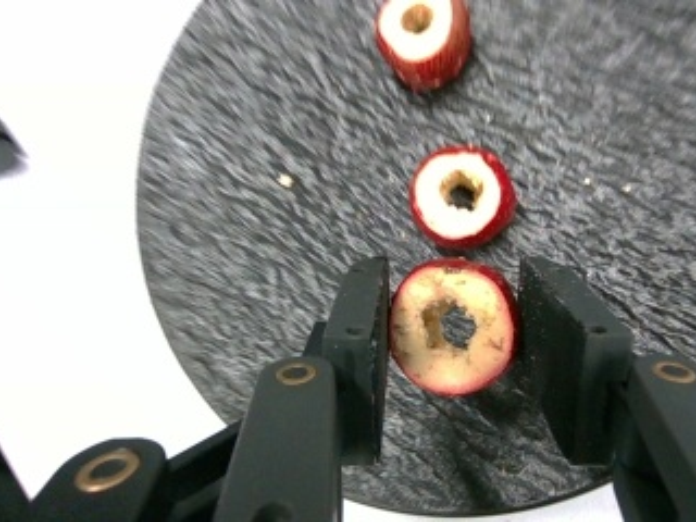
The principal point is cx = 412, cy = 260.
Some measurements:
**What is the camera-relative position of the fruit slice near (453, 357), in centimetres, with the axes x right, y down, z forward?**
(0.7, 1.7, 8.2)

